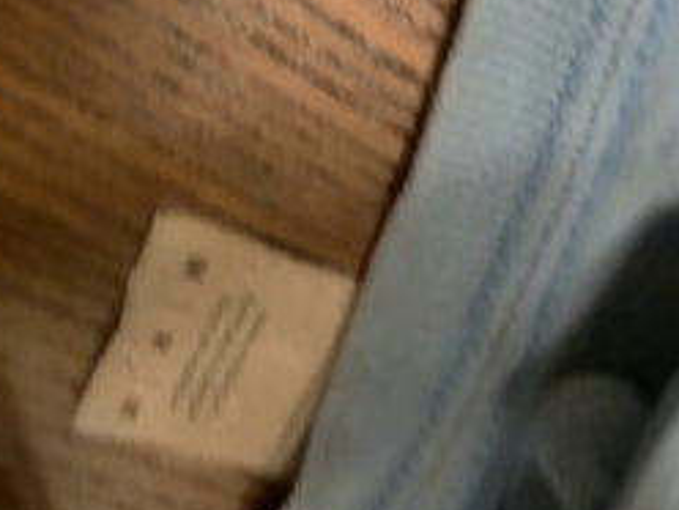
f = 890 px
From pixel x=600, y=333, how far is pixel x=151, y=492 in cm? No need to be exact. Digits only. 6
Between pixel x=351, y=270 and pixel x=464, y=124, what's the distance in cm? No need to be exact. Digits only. 2
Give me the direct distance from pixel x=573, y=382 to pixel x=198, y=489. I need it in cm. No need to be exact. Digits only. 5
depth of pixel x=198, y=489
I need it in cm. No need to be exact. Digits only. 10
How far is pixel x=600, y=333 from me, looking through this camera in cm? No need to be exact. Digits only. 10
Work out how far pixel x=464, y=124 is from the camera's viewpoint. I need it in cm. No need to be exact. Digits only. 9
